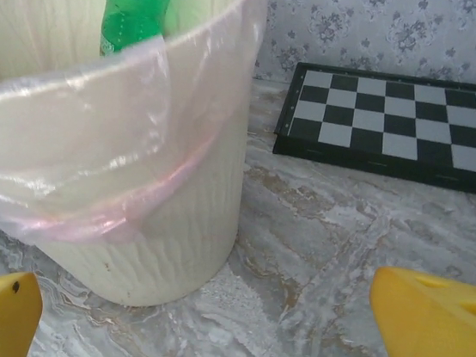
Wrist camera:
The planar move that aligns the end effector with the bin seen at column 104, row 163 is 5cm to the left and 0cm up.
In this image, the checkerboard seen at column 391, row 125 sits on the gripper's right.
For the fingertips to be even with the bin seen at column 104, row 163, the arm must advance 7cm.
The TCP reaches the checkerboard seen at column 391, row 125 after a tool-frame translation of 26cm to the right, 8cm down and 36cm forward.
